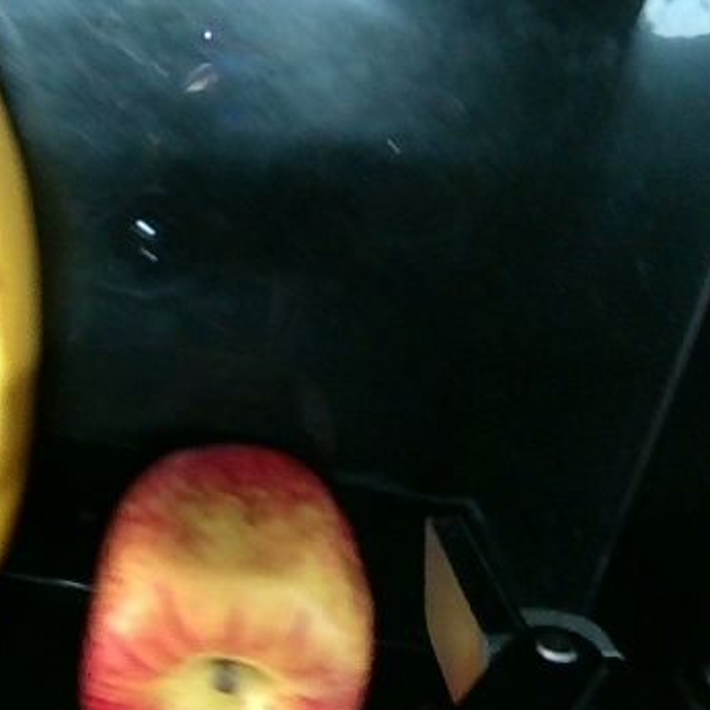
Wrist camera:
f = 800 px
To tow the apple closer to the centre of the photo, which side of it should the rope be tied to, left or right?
right
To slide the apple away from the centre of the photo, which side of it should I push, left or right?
right
